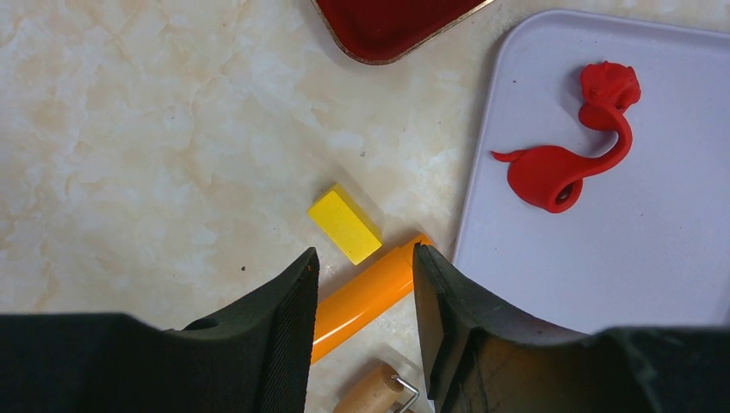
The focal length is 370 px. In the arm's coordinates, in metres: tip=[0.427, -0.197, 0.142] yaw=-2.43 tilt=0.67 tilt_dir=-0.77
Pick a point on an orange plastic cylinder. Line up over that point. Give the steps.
Orange plastic cylinder: pixel (361, 297)
Where the gripper would land: (382, 199)
Gap right in the picture ≈ -0.012 m
Gap up in the picture ≈ -0.063 m
Picture right, in the arm's axes = (cos(yaw), sin(yaw)) = (cos(-2.43), sin(-2.43)) = (-0.757, -0.653)
Picture up, in the arm's axes = (-sin(yaw), cos(yaw)) = (0.653, -0.757)
Move = gap right × picture right + gap up × picture up = -0.012 × (-0.757, -0.653) + (-0.063) × (0.653, -0.757) = (-0.032, 0.056) m
Target = tip + move = (0.427, -0.197) + (-0.032, 0.056) = (0.395, -0.141) m
Length of the move = √((-0.032)² + 0.056²) = 0.064 m
Lined up to begin with (within 0.02 m)? 0.064 ≥ 0.02, so no
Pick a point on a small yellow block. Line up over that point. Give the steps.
Small yellow block: pixel (344, 224)
Where the gripper would land: (382, 199)
Gap right in the picture ≈ -0.024 m
Gap up in the picture ≈ -0.012 m
Picture right, in the arm's axes = (cos(yaw), sin(yaw)) = (cos(-2.43), sin(-2.43)) = (-0.757, -0.653)
Picture up, in the arm's axes = (-sin(yaw), cos(yaw)) = (0.653, -0.757)
Move = gap right × picture right + gap up × picture up = -0.024 × (-0.757, -0.653) + (-0.012) × (0.653, -0.757) = (0.010, 0.025) m
Target = tip + move = (0.427, -0.197) + (0.010, 0.025) = (0.437, -0.172) m
Length of the move = √(0.010² + 0.025²) = 0.027 m
Lined up to begin with (within 0.02 m)? 0.027 ≥ 0.02, so no
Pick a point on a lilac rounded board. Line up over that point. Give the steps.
Lilac rounded board: pixel (646, 258)
Where the gripper would land: (382, 199)
Gap right in the picture ≈ 0.192 m
Gap up in the picture ≈ -0.042 m
Picture right, in the arm's axes = (cos(yaw), sin(yaw)) = (cos(-2.43), sin(-2.43)) = (-0.757, -0.653)
Picture up, in the arm's axes = (-sin(yaw), cos(yaw)) = (0.653, -0.757)
Move = gap right × picture right + gap up × picture up = 0.192 × (-0.757, -0.653) + (-0.042) × (0.653, -0.757) = (-0.173, -0.094) m
Target = tip + move = (0.427, -0.197) + (-0.173, -0.094) = (0.254, -0.291) m
Length of the move = √((-0.173)² + (-0.094)²) = 0.197 m
Lined up to begin with (within 0.02 m)? 0.197 ≥ 0.02, so no
